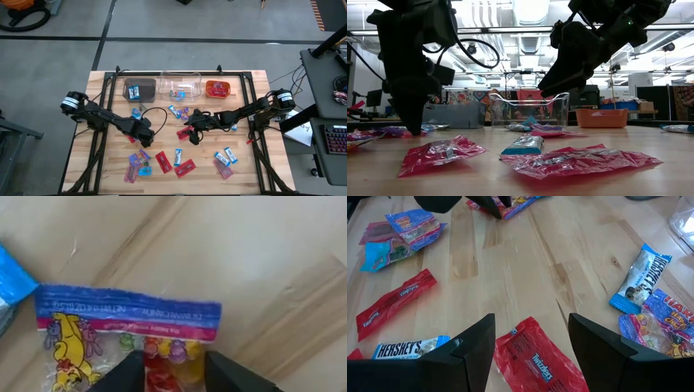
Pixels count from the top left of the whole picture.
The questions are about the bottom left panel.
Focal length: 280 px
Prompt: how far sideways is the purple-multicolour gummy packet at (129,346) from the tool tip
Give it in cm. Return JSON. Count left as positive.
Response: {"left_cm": 1.8}

